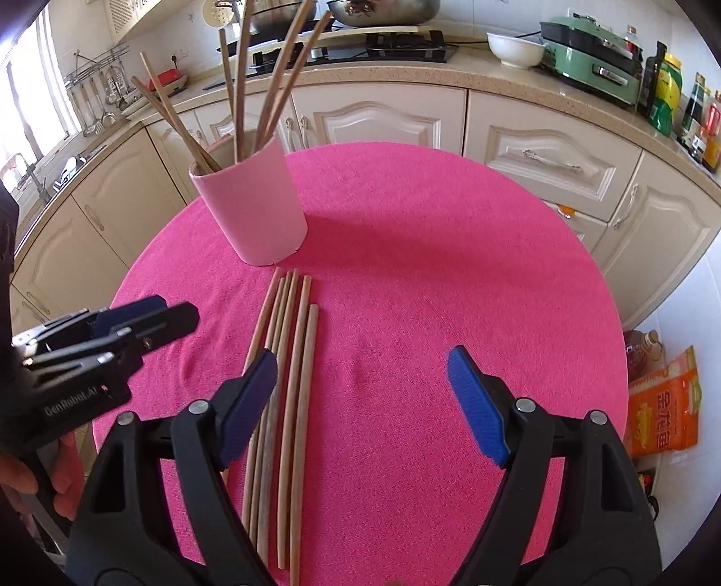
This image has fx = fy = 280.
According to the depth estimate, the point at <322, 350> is 20 cm from the camera.
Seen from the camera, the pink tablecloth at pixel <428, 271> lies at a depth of 23 cm.
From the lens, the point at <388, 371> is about 18 cm away.
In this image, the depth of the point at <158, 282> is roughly 26 cm.
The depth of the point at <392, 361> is 19 cm.
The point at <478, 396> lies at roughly 8 cm from the camera.
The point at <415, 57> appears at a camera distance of 45 cm.
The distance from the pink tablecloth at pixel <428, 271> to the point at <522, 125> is 43 cm.
